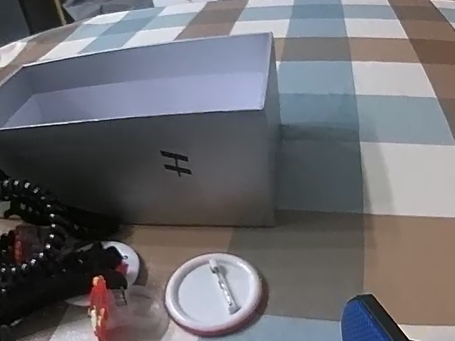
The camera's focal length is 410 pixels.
<question>how wide would u say the white round pin badge at pixel (213, 295) is</question>
<answer>About 42 mm across.</answer>
<question>Need to know the nearer one: the open grey box at pixel (134, 142) or the red charm at pixel (104, 308).</question>
<answer>Looks like the red charm.</answer>
<question>Estimate depth: the white round pin badge at pixel (213, 295).</question>
<answer>I'd say 166 mm.</answer>
